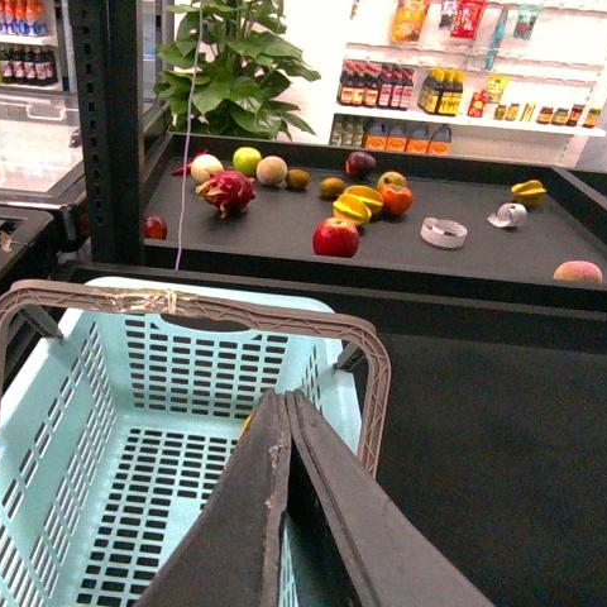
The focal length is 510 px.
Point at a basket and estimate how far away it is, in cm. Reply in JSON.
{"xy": [105, 452], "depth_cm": 60.4}
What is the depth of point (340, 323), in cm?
34.2
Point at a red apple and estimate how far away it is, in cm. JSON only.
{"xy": [335, 239], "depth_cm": 105.0}
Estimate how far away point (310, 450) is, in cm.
7.8
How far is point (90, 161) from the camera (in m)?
0.774
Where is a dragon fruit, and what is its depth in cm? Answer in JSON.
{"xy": [228, 190], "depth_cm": 119.0}
